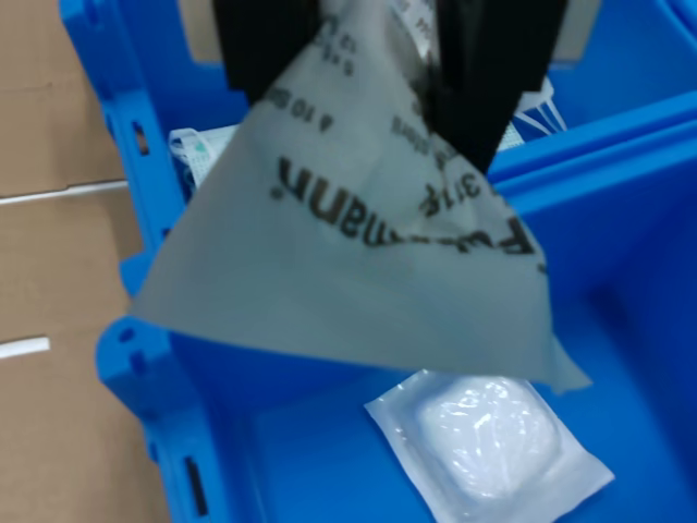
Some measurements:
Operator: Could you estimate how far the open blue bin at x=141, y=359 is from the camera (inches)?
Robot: 8.0 inches
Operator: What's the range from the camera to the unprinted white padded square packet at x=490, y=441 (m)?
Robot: 0.276 meters
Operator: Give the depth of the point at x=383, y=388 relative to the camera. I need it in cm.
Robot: 31.2 centimeters
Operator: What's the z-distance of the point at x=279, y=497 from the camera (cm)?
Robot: 28.5 centimeters
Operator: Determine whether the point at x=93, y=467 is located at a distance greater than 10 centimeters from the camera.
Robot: yep
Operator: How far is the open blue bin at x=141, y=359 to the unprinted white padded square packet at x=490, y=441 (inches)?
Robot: 5.8 inches
